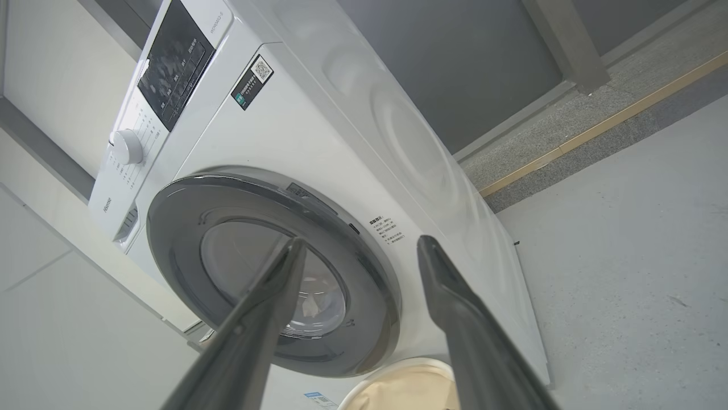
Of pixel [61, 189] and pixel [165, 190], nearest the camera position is pixel [165, 190].
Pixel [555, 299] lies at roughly 0.636 m from the camera.
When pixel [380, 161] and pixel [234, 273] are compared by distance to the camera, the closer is pixel [380, 161].
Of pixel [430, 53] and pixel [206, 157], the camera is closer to pixel [206, 157].
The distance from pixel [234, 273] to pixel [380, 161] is 0.413 m.
